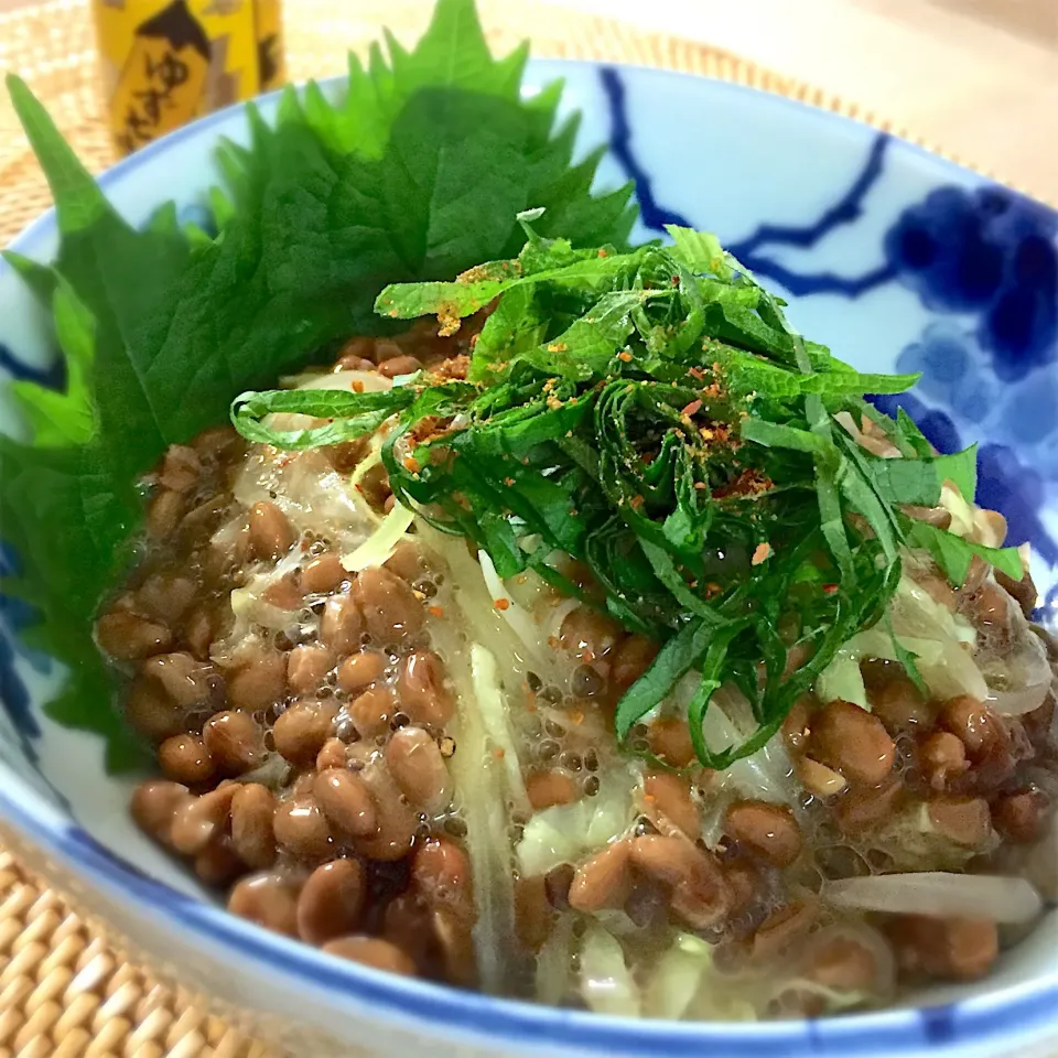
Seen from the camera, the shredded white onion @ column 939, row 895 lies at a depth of 197 mm.
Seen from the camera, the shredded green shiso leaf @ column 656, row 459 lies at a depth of 196 mm.
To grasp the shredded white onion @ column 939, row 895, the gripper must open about 5 mm.
